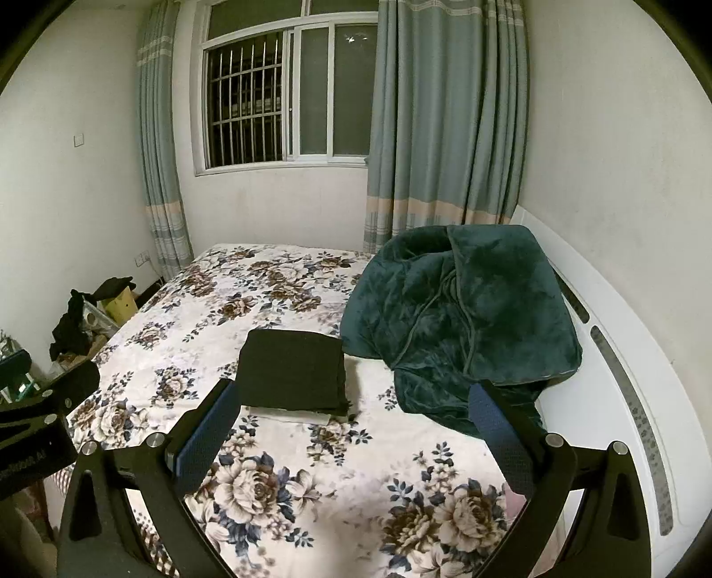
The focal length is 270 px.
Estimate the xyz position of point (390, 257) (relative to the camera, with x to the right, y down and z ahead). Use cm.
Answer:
(17.8, -20.1, 115.5)

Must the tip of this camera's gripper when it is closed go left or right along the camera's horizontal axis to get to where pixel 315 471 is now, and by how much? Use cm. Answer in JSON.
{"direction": "left", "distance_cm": 9.3}

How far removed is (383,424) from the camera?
79.8 centimetres

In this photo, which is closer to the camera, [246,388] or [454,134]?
[246,388]

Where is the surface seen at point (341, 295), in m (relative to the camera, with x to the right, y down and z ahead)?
(-0.034, -0.042, 1.277)

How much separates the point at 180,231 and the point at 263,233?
718 mm

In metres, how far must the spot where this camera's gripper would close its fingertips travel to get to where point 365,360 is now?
0.890

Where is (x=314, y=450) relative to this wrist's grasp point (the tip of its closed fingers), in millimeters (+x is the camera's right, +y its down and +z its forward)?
(-100, 382, 587)

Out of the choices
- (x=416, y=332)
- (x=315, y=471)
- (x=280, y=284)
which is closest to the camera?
(x=315, y=471)

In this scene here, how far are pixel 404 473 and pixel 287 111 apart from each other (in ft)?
7.074

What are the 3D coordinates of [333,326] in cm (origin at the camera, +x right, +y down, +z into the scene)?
(-6.2, 8.7, 111.6)

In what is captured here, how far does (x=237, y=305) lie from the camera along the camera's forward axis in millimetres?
1187

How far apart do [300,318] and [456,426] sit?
73.5 cm

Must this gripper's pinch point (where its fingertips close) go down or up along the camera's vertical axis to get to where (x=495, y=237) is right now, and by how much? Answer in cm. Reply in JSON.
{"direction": "up", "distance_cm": 30.1}

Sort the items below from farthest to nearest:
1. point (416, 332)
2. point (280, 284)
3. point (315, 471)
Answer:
1. point (280, 284)
2. point (416, 332)
3. point (315, 471)

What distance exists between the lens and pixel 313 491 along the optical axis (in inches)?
24.19

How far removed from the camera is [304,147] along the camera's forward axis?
1.714 metres

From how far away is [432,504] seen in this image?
1.912ft

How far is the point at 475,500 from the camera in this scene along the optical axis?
580 millimetres

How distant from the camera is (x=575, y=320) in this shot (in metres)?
0.643

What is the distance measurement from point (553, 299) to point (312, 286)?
1.049 meters

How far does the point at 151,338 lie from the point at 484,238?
145.2 cm

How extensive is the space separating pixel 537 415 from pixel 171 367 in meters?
1.297

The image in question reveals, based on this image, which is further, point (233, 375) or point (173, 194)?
point (173, 194)

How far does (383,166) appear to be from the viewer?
4.638 ft

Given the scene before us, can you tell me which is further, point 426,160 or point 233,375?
point 426,160

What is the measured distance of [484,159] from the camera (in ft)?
4.062
